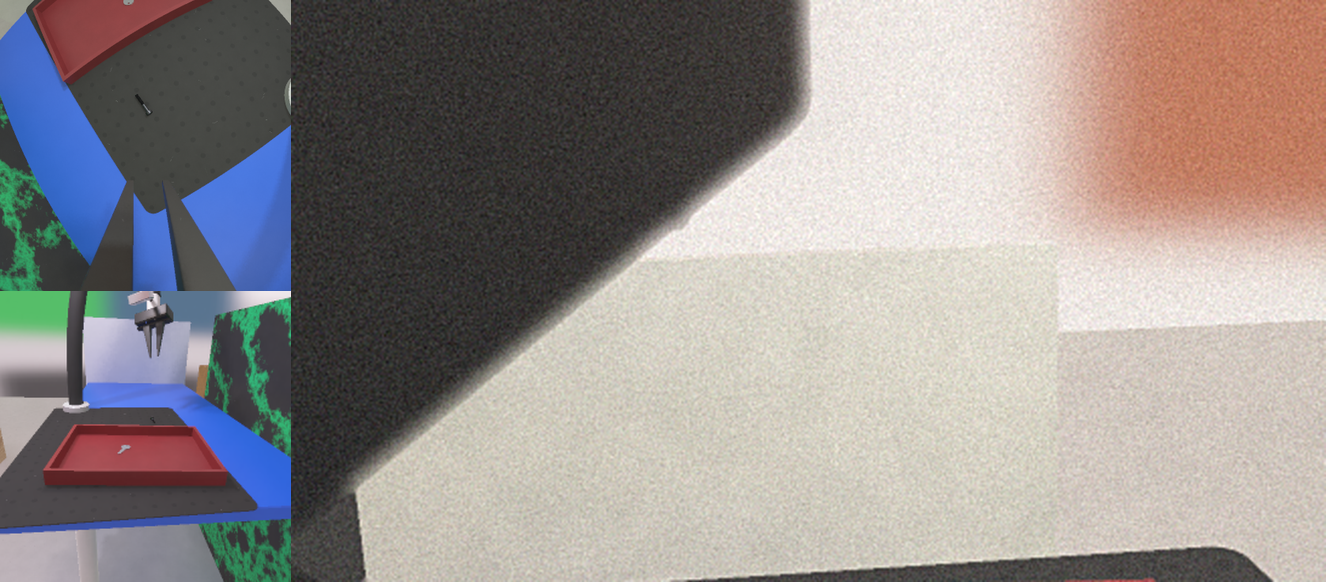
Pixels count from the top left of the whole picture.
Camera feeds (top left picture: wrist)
Is the tray at pixel 105,13 less than 50 centimetres from the camera? (Y/N)
=> Y.
What's the range from the camera to the spot at pixel 147,257? A rough figure will do.
=> Roughly 36 centimetres.
Depth of the spot at pixel 206,81 from the viewer? A rough figure will do.
=> Around 31 centimetres.
